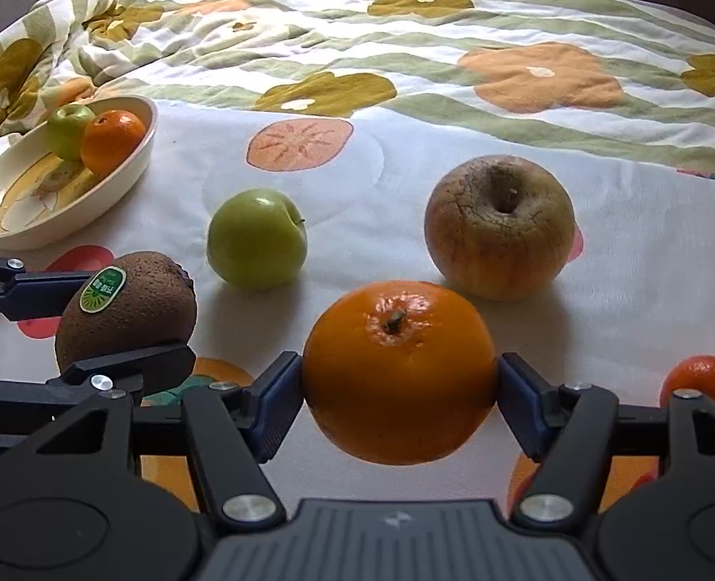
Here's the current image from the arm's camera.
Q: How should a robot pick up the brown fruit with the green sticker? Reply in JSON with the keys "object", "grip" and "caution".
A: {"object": "kiwi", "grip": "close the fingers gently around both sides", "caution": "avoid squeezing hard, as it may bruise"}
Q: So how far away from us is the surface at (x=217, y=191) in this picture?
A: 350 millimetres.
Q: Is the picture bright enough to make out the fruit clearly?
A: Yes, bright and clear
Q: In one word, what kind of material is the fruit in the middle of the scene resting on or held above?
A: Cloth
